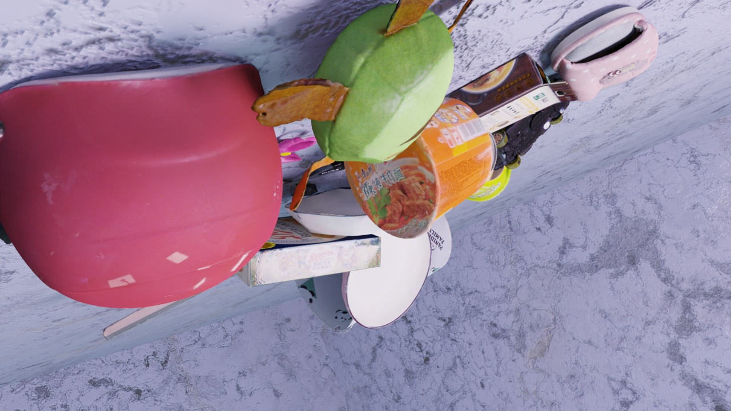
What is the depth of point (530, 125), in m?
0.711
